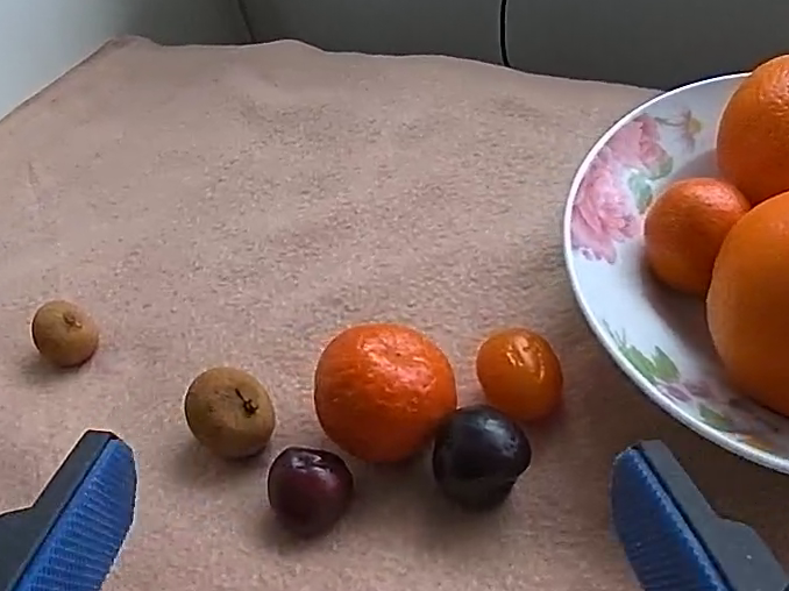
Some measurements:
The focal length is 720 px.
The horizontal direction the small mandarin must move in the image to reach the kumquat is left.
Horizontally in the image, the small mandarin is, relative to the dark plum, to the right.
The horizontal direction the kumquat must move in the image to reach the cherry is left.
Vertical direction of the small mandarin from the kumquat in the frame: up
